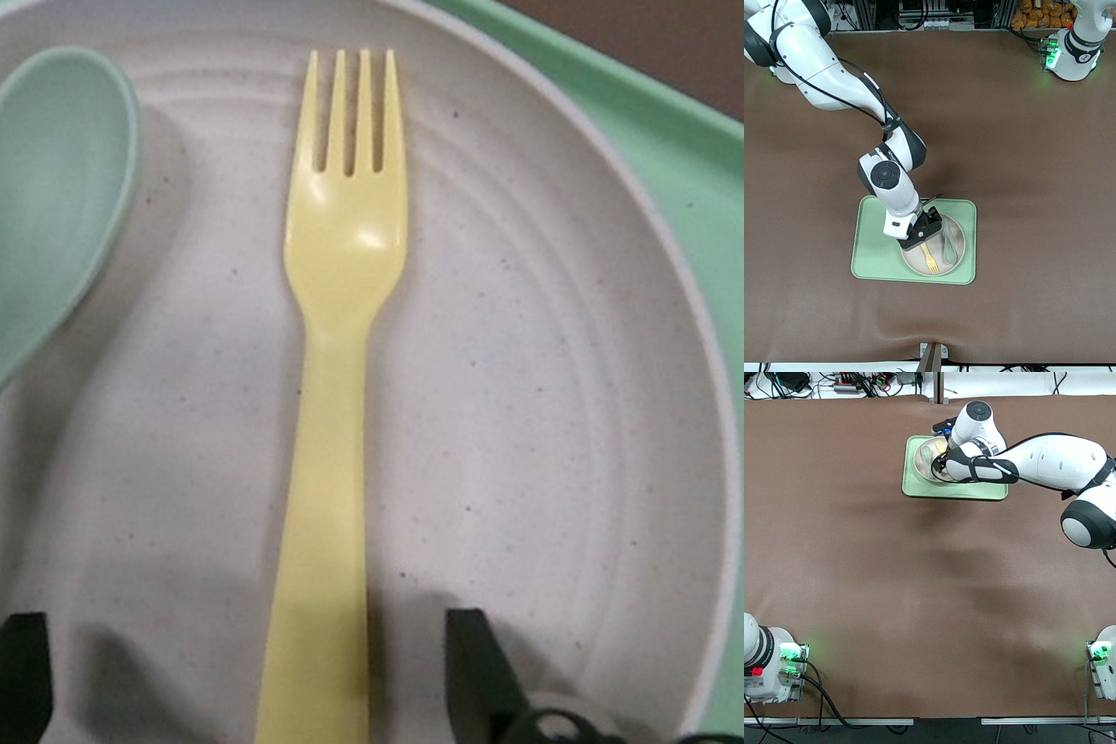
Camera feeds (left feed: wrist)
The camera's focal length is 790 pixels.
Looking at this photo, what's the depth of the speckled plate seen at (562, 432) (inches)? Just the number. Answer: 6.2
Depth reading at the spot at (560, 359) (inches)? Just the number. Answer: 6.2
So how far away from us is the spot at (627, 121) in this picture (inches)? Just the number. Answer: 6.7
